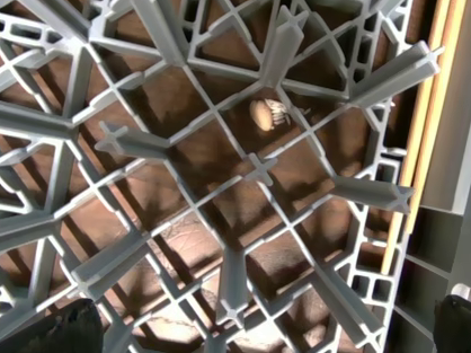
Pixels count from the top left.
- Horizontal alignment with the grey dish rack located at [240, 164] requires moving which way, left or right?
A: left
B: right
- A
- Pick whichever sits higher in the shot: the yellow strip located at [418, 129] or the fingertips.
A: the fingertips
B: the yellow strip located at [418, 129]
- B
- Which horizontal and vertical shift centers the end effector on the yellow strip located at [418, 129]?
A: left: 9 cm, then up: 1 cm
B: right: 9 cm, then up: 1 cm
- B
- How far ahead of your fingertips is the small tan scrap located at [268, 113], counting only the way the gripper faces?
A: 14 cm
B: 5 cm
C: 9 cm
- A
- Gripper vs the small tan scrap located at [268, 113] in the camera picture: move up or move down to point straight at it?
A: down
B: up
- B
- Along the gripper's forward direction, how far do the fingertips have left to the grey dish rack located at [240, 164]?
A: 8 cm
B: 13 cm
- B
